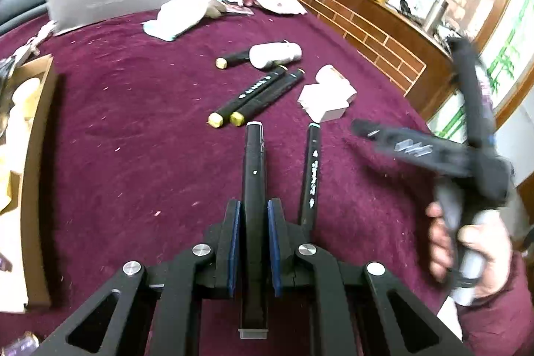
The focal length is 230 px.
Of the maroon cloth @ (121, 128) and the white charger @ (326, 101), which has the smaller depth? The maroon cloth is closer.
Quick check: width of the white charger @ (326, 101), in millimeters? The white charger @ (326, 101): about 54 mm.
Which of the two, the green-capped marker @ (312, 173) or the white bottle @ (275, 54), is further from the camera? That's the white bottle.
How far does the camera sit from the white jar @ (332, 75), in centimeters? Looks like 28.4 cm.
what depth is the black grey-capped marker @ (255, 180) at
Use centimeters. It's roughly 13.2 cm from the lens.
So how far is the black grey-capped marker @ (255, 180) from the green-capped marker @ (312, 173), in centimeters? I get 9.8 cm.
